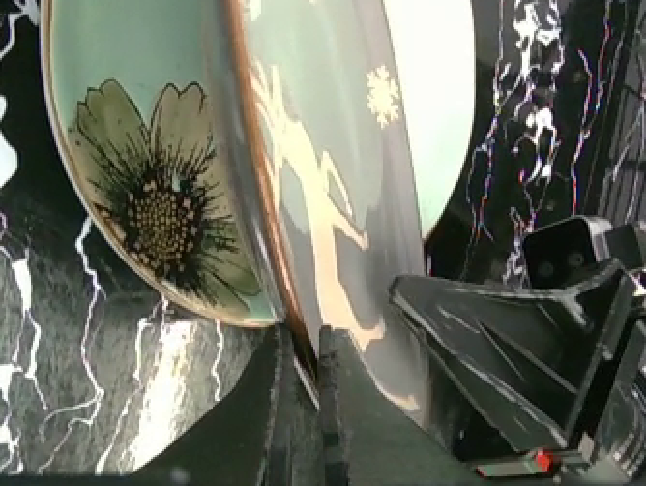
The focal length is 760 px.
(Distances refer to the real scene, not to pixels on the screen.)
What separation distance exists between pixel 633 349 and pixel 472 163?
0.418 feet

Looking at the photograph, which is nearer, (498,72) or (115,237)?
(115,237)

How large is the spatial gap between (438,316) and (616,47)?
0.960 ft

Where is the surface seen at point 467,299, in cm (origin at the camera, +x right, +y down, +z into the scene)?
(5.1, 2.0, 26.7)

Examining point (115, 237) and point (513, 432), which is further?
point (513, 432)

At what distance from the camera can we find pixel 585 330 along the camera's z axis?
0.980 ft

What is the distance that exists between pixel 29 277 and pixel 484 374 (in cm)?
15.7

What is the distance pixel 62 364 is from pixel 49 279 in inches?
1.20

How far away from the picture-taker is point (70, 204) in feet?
0.827

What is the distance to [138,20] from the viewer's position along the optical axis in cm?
24.2

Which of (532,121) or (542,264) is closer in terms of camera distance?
(542,264)

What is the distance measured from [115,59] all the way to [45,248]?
0.066m

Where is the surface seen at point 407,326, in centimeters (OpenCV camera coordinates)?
(2.8, 2.8, 25.2)

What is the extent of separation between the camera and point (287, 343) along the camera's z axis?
13.2 centimetres

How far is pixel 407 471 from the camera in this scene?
3.22 inches

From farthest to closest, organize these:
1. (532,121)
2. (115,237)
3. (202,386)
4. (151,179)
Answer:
(532,121)
(202,386)
(151,179)
(115,237)

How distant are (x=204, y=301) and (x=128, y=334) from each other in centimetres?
3.2

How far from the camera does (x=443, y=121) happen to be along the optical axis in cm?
33.0

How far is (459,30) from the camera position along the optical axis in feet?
1.077

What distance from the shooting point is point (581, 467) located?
0.893 ft

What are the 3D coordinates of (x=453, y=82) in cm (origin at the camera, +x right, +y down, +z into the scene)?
(5.7, -7.0, 33.0)

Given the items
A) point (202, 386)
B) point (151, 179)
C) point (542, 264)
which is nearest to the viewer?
point (151, 179)

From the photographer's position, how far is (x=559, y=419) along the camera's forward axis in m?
0.271
